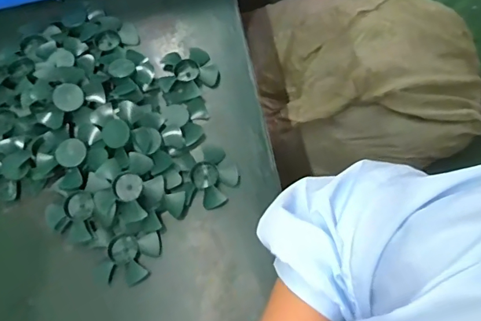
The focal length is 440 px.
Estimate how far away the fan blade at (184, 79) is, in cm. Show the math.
Opposite edges: (161, 90), (216, 65)
Actual size ~ 7.5 cm
Size in pixels = sqrt((216 - 161)**2 + (90 - 65)**2) = 60 px
Depth = focal length * actual size / size in pixels = 440 * 7.5 / 60 = 55.0 cm
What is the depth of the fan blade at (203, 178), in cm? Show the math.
Opposite edges: (179, 173), (239, 173)
Actual size ~ 6.7 cm
Size in pixels = 239 - 179 = 60 px
Depth = focal length * actual size / size in pixels = 440 * 6.7 / 60 = 49.1 cm
